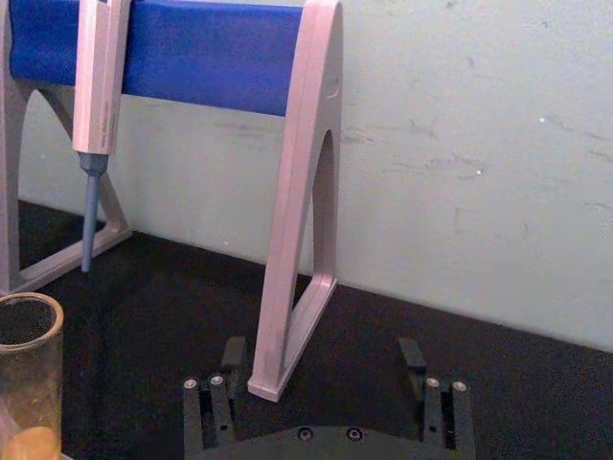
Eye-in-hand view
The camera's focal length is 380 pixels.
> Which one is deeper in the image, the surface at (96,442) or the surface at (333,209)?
the surface at (333,209)
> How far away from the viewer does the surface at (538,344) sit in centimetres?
36.5 cm
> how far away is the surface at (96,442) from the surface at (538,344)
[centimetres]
38.7 cm
